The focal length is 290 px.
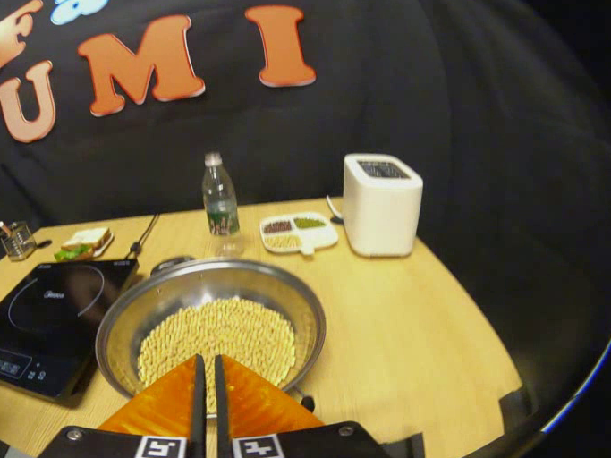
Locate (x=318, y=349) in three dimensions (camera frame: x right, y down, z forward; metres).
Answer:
(0.021, 0.130, 0.259)

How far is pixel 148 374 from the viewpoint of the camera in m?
0.243

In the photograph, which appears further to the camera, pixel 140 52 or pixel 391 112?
pixel 391 112

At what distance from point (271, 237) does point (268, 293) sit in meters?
0.216

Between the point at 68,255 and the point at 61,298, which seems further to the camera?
the point at 68,255

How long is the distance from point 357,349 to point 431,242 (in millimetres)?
802

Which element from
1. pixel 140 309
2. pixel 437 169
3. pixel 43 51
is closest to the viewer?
pixel 140 309

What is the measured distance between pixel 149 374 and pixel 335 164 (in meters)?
0.783

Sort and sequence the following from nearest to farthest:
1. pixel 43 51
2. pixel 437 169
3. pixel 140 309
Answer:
pixel 140 309, pixel 43 51, pixel 437 169

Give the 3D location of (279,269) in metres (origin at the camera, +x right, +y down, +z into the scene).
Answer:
(-0.033, 0.060, 0.371)

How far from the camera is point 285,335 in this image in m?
0.323

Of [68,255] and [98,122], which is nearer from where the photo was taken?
[68,255]

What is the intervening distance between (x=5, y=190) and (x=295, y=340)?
1.118 m

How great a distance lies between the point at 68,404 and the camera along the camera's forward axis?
0.601 feet

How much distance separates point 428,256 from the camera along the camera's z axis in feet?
1.744

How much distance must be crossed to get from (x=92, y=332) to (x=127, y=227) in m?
0.511

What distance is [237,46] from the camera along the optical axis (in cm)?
62.9

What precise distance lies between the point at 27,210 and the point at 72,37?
74.1 cm

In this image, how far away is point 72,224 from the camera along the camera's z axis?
28.85 inches

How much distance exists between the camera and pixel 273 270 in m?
0.370

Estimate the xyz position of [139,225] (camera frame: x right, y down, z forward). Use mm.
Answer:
(-457, -11, 698)

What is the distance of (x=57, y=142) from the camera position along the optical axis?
1.955ft

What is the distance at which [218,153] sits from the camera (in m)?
0.773
